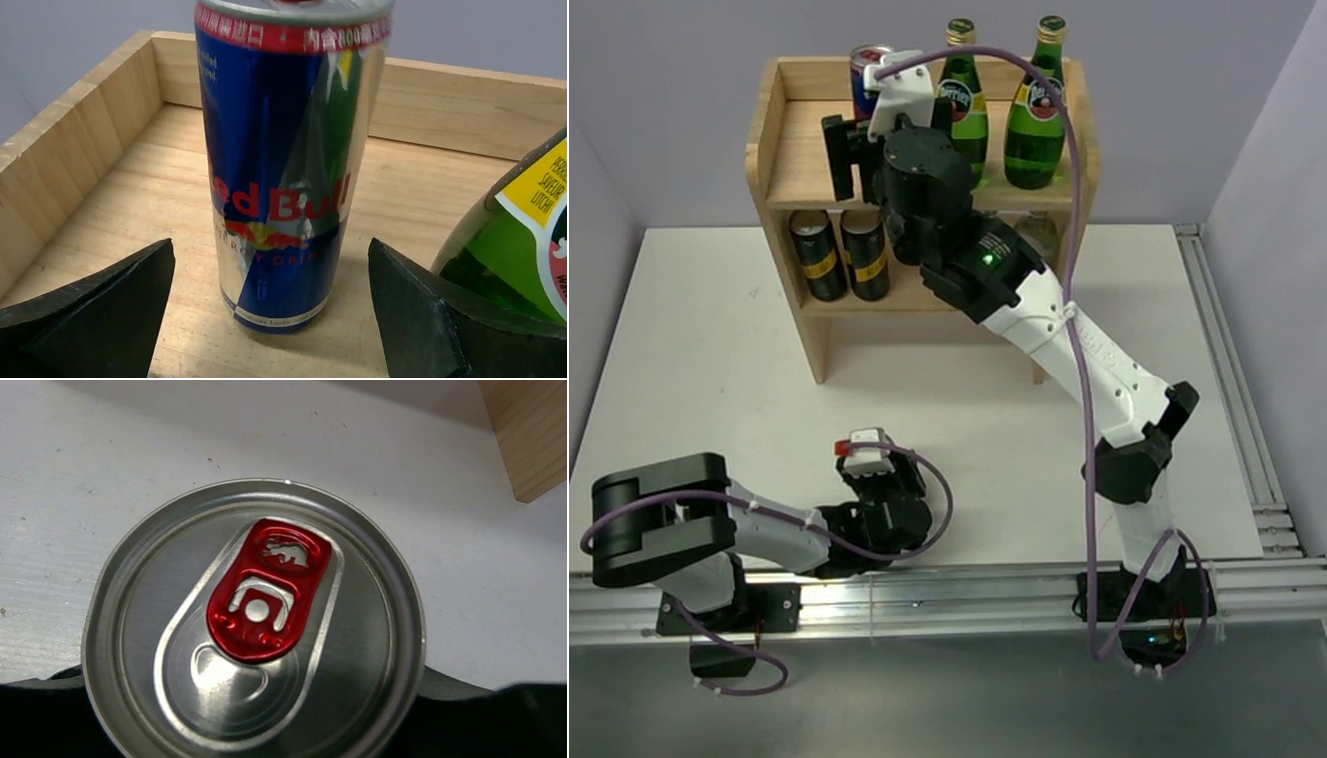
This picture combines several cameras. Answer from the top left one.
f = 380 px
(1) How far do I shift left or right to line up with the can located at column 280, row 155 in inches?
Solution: right by 0.2
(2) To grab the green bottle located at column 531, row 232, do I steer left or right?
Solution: right
